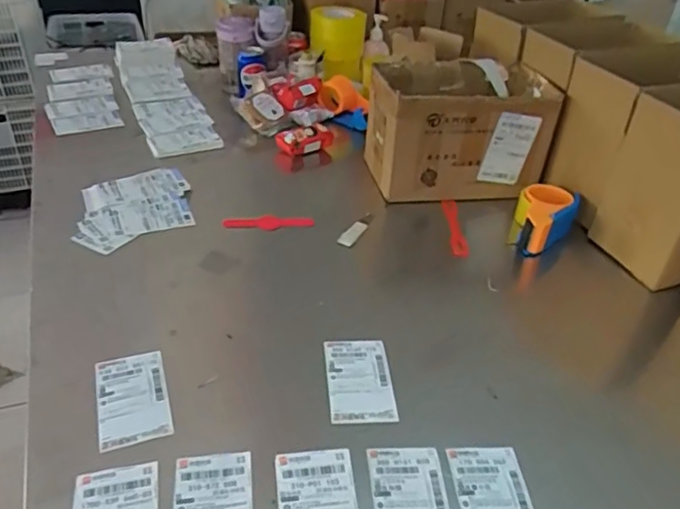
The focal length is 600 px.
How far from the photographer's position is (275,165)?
1.129 m

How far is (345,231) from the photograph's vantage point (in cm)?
94.1

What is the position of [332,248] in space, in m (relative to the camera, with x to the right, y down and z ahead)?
(-0.012, -0.009, 0.910)

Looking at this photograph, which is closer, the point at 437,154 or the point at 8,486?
the point at 437,154

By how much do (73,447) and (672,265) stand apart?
31.32 inches

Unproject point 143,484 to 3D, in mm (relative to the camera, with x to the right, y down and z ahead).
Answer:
(-195, 228, 589)

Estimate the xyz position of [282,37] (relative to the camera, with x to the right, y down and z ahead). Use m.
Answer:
(-0.123, -0.461, 1.266)

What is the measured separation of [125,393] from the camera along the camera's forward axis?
2.210 feet

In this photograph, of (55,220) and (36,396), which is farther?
(55,220)

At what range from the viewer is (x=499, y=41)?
1.090 meters

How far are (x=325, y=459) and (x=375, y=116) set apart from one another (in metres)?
0.614

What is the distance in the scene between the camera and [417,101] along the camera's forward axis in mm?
903

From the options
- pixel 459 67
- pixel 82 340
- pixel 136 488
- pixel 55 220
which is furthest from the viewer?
pixel 459 67

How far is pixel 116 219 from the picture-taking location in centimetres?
93.7

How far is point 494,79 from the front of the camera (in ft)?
3.458

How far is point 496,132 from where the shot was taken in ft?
3.171

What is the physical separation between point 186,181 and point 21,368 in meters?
0.988

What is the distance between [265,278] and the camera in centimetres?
83.8

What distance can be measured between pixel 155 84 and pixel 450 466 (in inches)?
40.77

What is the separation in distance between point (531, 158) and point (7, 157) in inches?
66.17

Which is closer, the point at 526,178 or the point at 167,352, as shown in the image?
the point at 167,352

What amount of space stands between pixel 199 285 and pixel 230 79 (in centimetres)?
66.5

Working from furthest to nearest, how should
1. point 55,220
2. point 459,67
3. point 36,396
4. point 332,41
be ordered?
point 332,41, point 459,67, point 55,220, point 36,396
